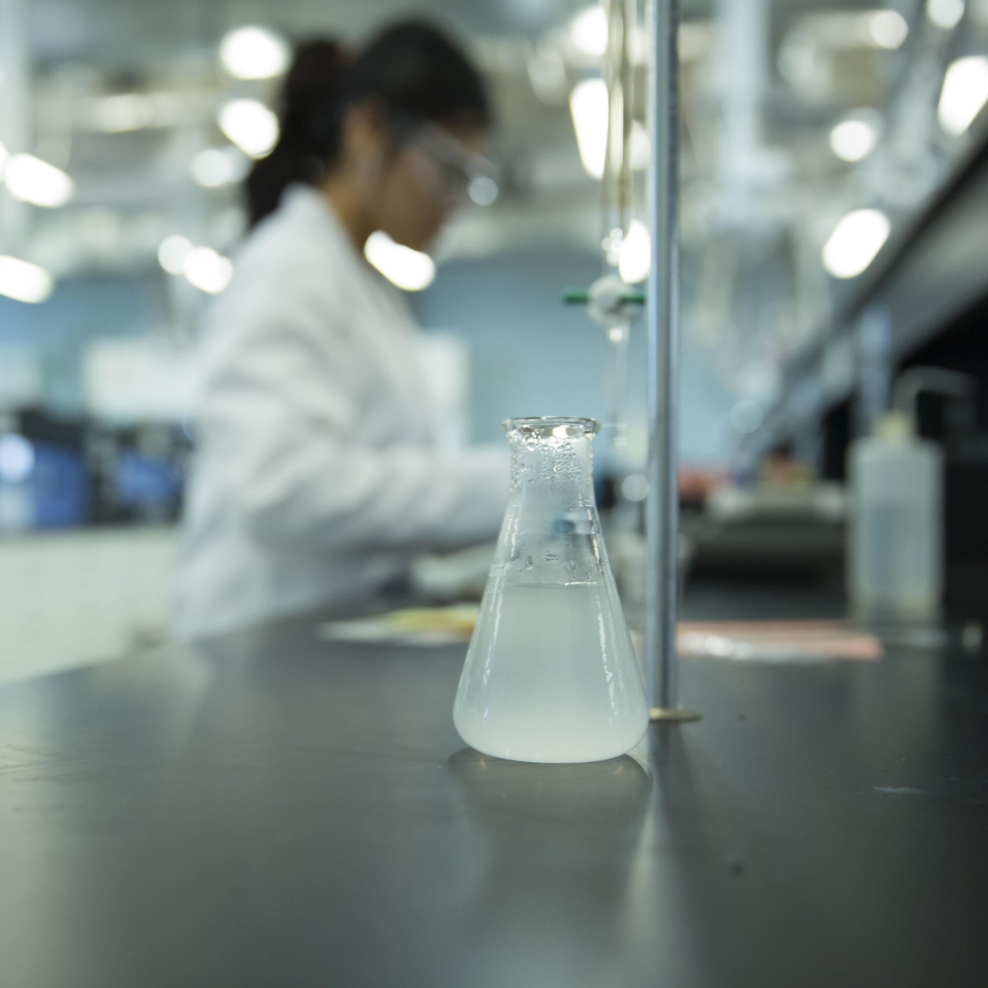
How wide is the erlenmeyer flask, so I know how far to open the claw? 0.070 m
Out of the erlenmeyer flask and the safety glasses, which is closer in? The erlenmeyer flask
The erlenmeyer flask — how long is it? 0.168 m
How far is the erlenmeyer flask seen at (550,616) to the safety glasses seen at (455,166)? 0.862 m
